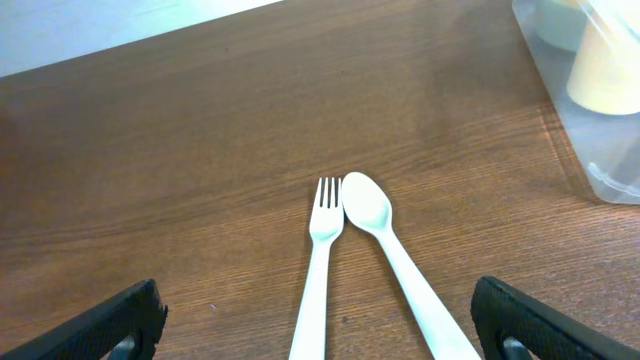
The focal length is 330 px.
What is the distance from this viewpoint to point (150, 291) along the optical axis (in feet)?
0.295

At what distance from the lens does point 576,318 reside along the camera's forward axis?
18.0 cm

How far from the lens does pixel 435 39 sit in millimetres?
377

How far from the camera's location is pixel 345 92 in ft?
1.143

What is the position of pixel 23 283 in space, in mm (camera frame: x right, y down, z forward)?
(-254, 87, 274)

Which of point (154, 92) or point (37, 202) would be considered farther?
point (154, 92)

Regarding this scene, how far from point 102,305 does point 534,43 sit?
1.361 feet

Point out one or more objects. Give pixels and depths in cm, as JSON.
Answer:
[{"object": "fork", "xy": [322, 254], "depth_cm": 22.5}]

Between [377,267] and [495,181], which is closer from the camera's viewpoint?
[377,267]

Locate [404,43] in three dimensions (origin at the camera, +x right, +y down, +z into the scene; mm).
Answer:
(98, -164, 385)

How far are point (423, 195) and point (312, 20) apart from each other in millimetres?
343

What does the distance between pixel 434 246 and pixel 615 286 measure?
10.1 cm

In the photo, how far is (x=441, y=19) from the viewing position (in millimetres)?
402

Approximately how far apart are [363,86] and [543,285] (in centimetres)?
24.3

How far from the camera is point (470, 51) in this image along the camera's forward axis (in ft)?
1.146

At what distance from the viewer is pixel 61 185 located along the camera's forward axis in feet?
1.141

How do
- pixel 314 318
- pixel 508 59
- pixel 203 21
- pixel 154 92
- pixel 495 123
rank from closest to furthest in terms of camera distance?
pixel 314 318, pixel 495 123, pixel 508 59, pixel 154 92, pixel 203 21

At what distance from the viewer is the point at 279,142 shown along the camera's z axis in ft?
1.049
